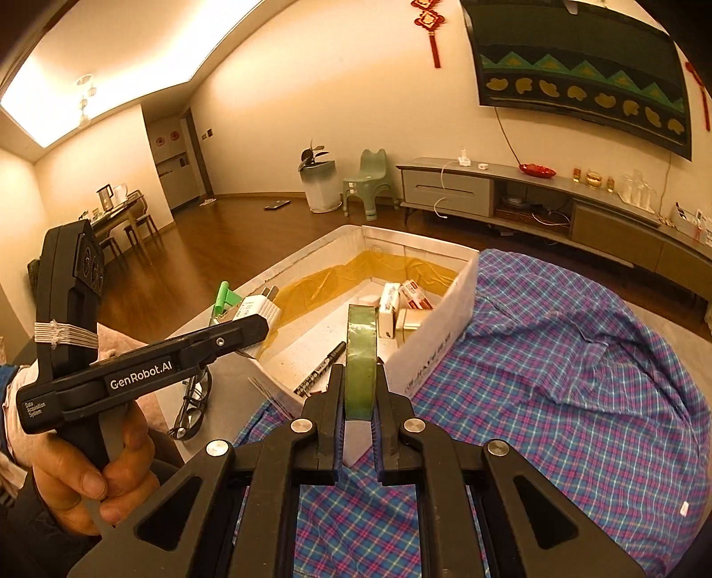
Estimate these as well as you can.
- How far away does the spot at (339, 125) sit from the point where this was shot? Use centimeters.
- 207 centimeters.
- Looking at this photo, is the green tape roll at (362, 356) farther from the camera than the spot at (233, 165)? (yes/no)
- No.
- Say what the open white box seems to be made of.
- It seems to be made of cardboard.
- From where this photo was taken, how far away is the spot at (287, 228)? Use centimeters.
- 226 centimeters.
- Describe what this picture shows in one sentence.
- A gripper holds a roll of green tape in front of an open white box of small items on a plaid cloth, with a living room behind and a hand holding another gripper device at the left.
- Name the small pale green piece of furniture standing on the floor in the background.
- A child-sized plastic chair
- From where this photo was taken, how far away is the spot at (378, 384)? Use centimeters.
- 10 centimeters.
